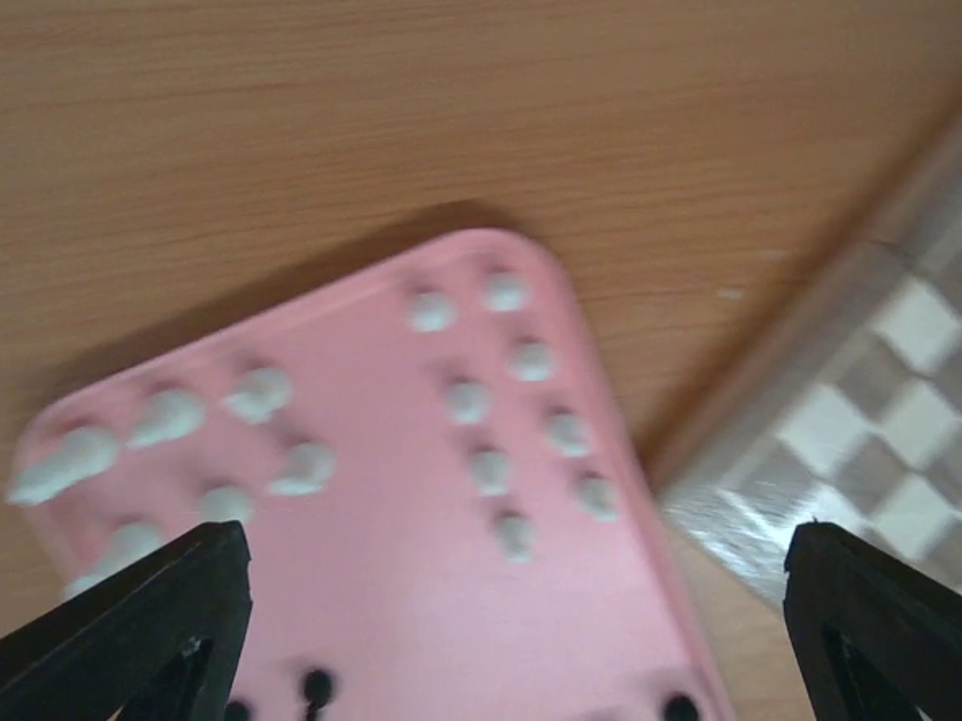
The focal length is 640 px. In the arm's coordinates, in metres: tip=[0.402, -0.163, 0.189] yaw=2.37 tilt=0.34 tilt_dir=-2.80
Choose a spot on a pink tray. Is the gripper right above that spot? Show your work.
Pink tray: pixel (386, 586)
Where the gripper would land: (456, 362)
Offset right in the image: about -0.031 m
Offset up in the image: about -0.097 m
Image right, in the arm's axes = (cos(yaw), sin(yaw)) = (cos(2.37), sin(2.37)) = (-0.717, 0.697)
Image up, in the arm's axes = (-sin(yaw), cos(yaw)) = (-0.697, -0.717)
Move = offset right * image right + offset up * image up = -0.031 * (-0.717, 0.697) + (-0.097) * (-0.697, -0.717) = (0.090, 0.048) m
Target = tip + move = (0.402, -0.163) + (0.090, 0.048) = (0.492, -0.115) m
Distance to move = sqrt(0.090^2 + 0.048^2) = 0.102 m
Lined up (within 0.02 m)? 0.102 >= 0.02, so no
